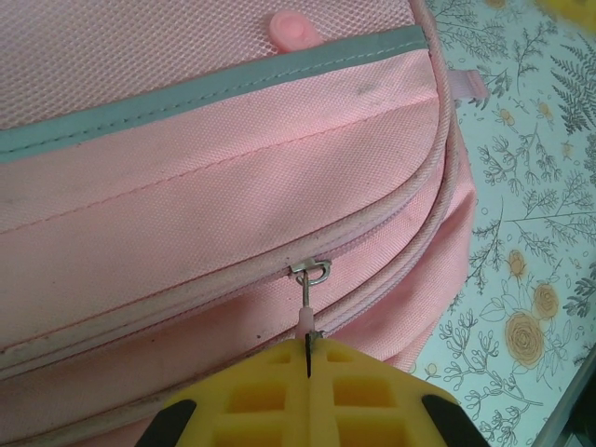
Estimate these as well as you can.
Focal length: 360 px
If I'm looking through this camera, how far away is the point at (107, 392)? 104 mm.
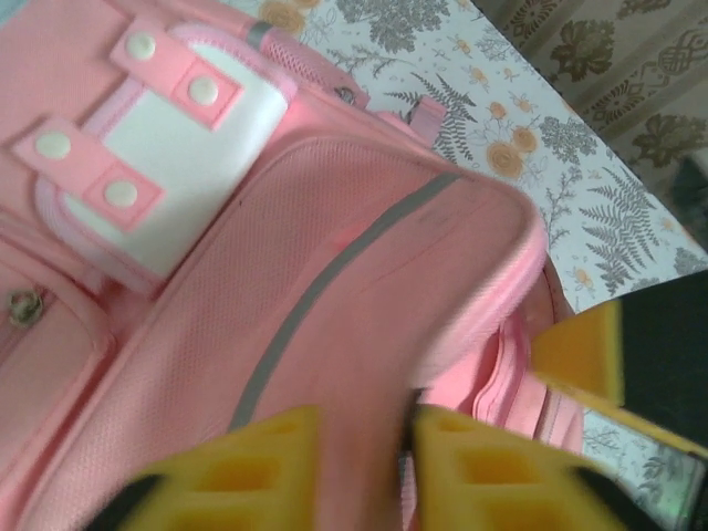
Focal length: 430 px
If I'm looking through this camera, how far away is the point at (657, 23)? 415 mm.
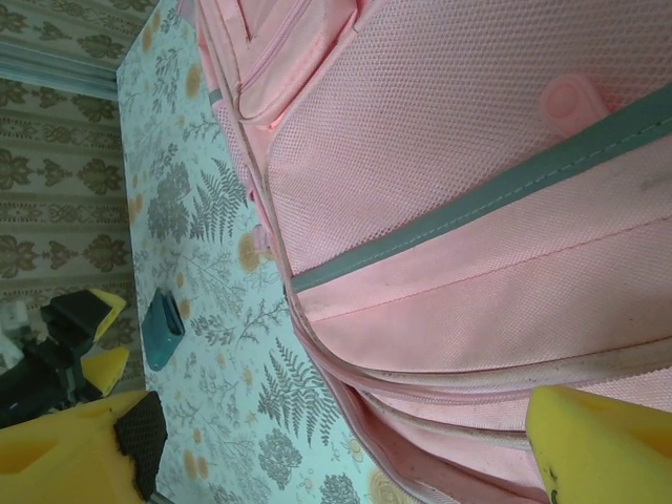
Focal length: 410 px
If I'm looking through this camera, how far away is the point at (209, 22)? 293 mm.
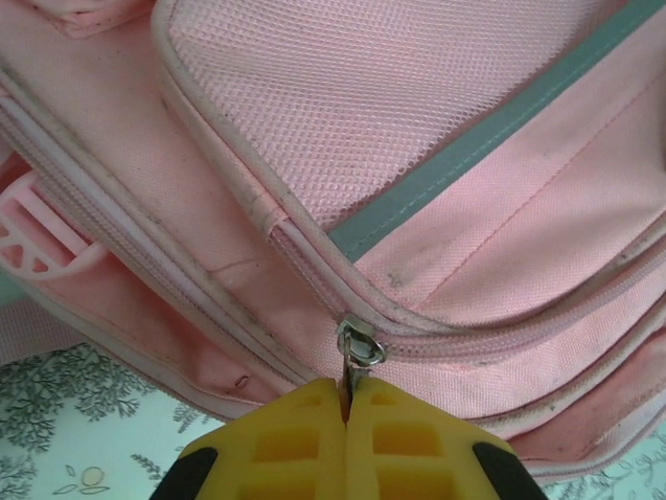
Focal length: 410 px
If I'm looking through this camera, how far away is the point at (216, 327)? 107 mm.
